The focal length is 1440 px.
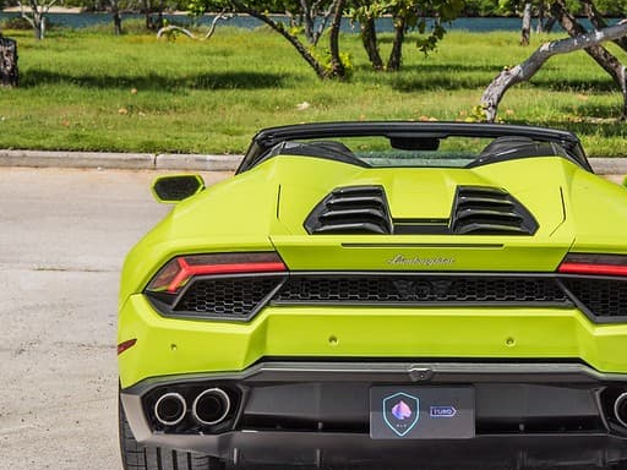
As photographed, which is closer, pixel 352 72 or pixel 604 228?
pixel 604 228

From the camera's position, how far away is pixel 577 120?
2156 centimetres

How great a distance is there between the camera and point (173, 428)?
4729 mm

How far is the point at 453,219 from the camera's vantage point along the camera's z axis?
4.63 meters

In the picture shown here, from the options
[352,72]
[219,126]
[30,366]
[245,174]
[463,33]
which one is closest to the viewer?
[245,174]

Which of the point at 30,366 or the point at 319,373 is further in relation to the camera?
the point at 30,366

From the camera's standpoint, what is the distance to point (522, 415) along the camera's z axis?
446cm

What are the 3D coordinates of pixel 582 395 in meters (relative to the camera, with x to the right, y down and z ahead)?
(0.84, 0.51, 4.46)

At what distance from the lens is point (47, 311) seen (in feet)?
28.7

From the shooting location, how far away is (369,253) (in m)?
4.48

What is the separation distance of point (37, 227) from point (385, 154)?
6739mm

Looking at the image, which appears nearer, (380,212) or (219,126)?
(380,212)

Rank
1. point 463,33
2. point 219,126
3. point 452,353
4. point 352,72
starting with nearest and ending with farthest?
point 452,353 → point 219,126 → point 352,72 → point 463,33

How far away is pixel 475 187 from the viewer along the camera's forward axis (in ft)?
15.7

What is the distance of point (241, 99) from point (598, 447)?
2162 centimetres

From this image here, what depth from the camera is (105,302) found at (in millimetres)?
8989

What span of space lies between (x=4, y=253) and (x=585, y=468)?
252 inches

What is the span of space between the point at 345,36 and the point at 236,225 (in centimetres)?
6656

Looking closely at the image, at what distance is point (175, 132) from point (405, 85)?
1129cm

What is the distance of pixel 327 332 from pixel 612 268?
0.93 meters

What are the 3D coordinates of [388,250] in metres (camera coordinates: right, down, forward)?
(0.23, 0.05, 4.48)

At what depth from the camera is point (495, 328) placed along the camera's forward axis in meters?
4.43

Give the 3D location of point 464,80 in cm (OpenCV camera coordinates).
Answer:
(332, -340, 3154)
